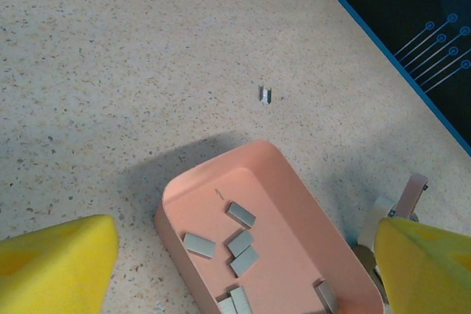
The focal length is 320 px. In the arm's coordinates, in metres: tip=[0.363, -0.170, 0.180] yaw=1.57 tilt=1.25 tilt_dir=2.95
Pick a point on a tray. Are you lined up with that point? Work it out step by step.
Tray: pixel (256, 147)
Spot straight below the gripper: below the picture
Gap right in the picture ≈ 0.083 m
Gap up in the picture ≈ 0.143 m
Picture right, in the arm's axes = (cos(yaw), sin(yaw)) = (cos(1.57), sin(1.57)) = (0.001, 1.000)
Picture up, in the arm's axes = (-sin(yaw), cos(yaw)) = (-1.000, 0.001)
Move = gap right × picture right + gap up × picture up = 0.083 × (0.001, 1.000) + 0.143 × (-1.000, 0.001) = (-0.143, 0.083) m
Goal = tip + move = (0.363, -0.170) + (-0.143, 0.083) = (0.220, -0.087) m
Distance to move = √((-0.143)² + 0.083²) = 0.165 m
Lined up (within 0.02 m)? 0.165 ≥ 0.02, so no
